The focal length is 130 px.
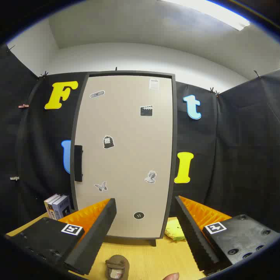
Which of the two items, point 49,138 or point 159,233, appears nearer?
point 159,233

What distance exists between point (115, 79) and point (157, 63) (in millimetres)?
1010

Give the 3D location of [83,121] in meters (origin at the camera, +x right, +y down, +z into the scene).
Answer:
(-0.224, -0.084, 0.462)

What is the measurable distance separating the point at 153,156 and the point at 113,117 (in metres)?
0.221

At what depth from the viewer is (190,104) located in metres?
1.120

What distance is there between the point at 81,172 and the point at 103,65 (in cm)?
120.8

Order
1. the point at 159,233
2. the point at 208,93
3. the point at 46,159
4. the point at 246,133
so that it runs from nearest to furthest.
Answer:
the point at 159,233
the point at 246,133
the point at 46,159
the point at 208,93

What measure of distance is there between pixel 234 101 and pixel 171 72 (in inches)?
30.46

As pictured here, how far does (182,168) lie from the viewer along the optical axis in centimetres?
106.4

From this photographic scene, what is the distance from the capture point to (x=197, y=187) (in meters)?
1.029

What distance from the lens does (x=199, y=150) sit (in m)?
1.113

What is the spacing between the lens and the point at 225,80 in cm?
127.9

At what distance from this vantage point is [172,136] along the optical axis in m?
0.466

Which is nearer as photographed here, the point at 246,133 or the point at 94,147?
the point at 94,147

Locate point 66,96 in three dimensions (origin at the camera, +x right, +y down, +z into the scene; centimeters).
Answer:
(-63.4, -43.4, 91.2)

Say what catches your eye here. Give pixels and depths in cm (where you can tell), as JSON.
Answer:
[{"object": "tabletop", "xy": [161, 256]}, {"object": "shoe cabinet", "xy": [126, 156], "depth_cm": 45.8}]

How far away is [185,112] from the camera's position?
111.6 cm

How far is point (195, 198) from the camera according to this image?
3.275 ft
